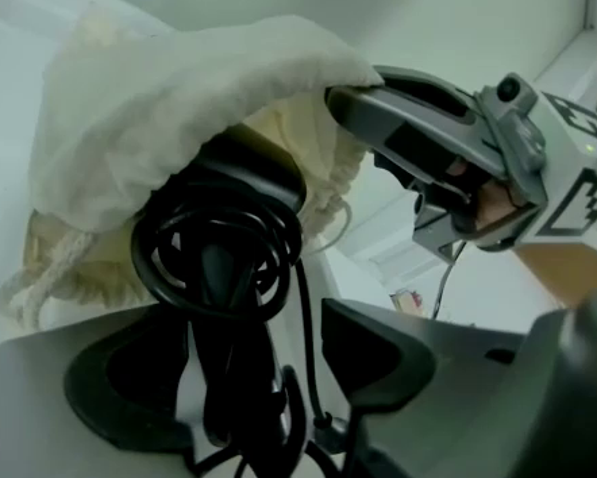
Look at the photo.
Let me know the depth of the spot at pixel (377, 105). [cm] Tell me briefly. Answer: In this image, the depth of the spot at pixel (377, 105) is roughly 8.3 cm.
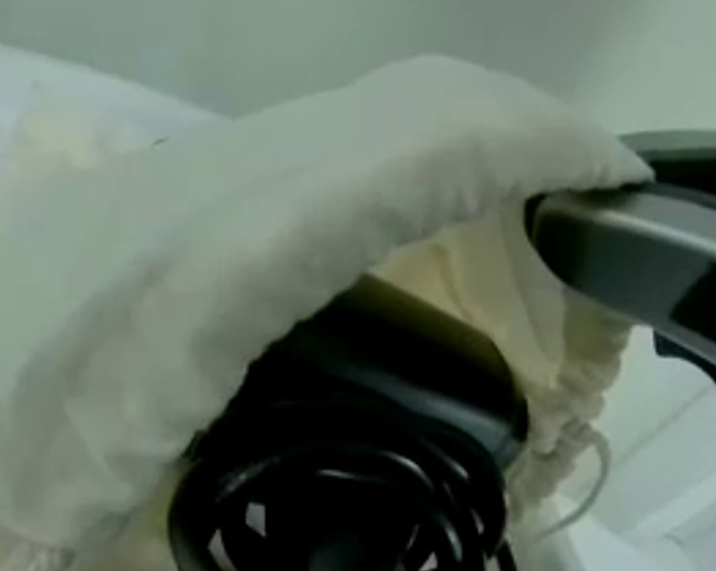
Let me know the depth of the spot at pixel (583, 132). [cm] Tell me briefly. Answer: In this image, the depth of the spot at pixel (583, 132) is roughly 8.9 cm.
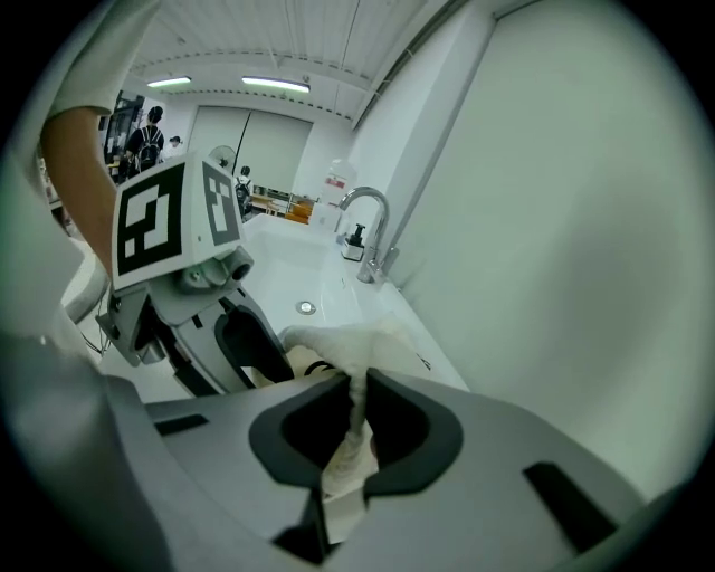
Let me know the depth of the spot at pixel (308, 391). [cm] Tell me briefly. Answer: In this image, the depth of the spot at pixel (308, 391) is roughly 7.2 cm.
